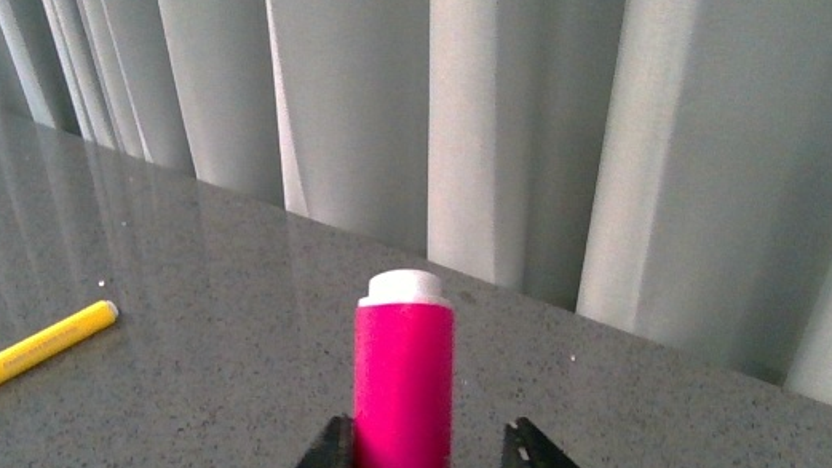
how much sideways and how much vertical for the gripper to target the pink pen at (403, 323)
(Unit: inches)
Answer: I'd say 0.1 in to the left and 0.8 in up.
